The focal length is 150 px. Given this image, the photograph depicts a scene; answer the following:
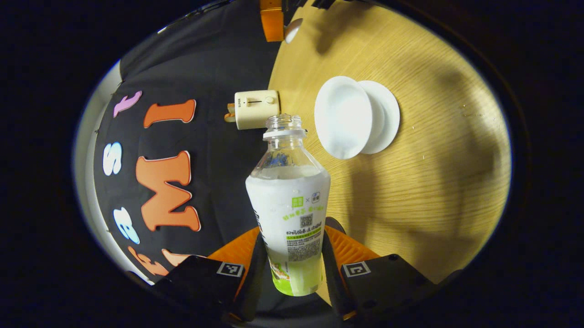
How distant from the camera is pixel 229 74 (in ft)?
1.621

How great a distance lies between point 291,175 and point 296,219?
32 mm

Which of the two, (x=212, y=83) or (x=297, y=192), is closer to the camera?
(x=297, y=192)

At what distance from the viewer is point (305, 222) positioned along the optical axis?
0.086m

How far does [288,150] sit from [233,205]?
0.526 meters

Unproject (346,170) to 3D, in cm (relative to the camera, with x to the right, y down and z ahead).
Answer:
(9.6, 0.7, 24.3)

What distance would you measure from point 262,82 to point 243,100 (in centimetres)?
25.8

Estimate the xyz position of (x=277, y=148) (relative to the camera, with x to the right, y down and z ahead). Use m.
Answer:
(-0.009, -0.014, 0.099)

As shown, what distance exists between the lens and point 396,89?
0.126m

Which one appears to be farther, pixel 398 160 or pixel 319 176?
pixel 398 160

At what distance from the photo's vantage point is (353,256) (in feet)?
0.252

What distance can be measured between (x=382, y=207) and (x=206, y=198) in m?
0.570

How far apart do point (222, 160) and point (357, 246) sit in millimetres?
587

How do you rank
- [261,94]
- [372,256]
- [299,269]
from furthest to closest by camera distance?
1. [261,94]
2. [299,269]
3. [372,256]

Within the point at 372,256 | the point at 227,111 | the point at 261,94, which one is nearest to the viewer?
the point at 372,256

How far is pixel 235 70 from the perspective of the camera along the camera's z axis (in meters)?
0.503

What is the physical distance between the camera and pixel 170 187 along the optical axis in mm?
431

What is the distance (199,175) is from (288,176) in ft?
1.862

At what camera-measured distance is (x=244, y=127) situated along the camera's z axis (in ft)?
1.750

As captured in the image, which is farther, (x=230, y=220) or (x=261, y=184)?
(x=230, y=220)

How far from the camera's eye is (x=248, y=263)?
0.238ft

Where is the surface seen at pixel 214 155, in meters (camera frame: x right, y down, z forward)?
(-0.319, -0.054, 0.546)

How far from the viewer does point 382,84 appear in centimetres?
14.2
